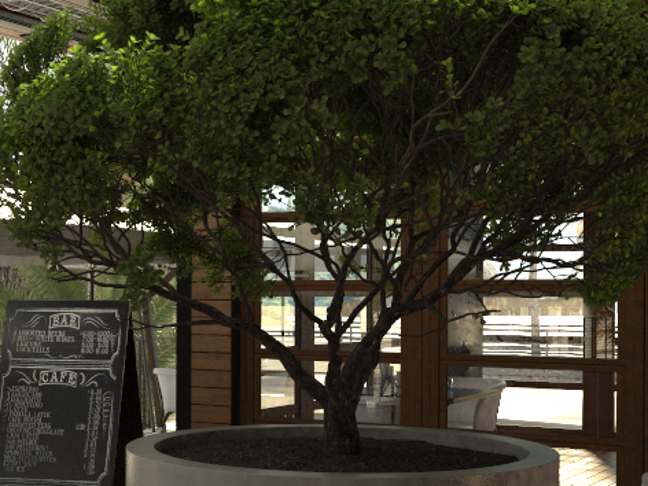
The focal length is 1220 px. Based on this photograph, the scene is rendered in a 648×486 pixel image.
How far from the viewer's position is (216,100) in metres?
3.28

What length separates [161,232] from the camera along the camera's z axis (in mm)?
5489

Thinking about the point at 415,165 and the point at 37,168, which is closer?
the point at 37,168

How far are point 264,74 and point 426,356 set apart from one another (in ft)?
14.7

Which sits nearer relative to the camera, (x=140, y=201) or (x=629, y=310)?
(x=140, y=201)

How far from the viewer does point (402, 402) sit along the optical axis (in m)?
7.58

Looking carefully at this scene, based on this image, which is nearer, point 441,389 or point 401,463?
point 401,463

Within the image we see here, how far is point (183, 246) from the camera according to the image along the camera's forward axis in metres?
5.44

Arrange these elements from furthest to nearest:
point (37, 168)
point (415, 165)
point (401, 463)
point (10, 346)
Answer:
point (10, 346) > point (415, 165) > point (401, 463) > point (37, 168)

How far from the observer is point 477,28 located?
356 centimetres

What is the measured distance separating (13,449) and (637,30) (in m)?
4.42

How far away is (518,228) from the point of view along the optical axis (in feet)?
17.8

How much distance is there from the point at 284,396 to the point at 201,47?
15.9 feet

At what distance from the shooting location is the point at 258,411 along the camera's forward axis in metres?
8.04

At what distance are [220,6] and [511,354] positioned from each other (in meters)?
4.28

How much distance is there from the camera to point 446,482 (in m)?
3.91

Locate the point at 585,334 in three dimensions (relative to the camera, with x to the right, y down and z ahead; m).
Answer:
(1.48, 0.52, 7.11)

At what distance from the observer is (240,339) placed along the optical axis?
8111 millimetres

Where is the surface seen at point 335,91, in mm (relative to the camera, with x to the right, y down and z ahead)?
(28, -408, 3330)

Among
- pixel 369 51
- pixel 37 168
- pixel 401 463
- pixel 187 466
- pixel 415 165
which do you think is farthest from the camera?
pixel 415 165

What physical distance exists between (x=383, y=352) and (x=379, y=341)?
3343mm

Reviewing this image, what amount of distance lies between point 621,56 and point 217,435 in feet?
8.00

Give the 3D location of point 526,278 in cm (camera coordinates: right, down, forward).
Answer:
(117, 21, 728)
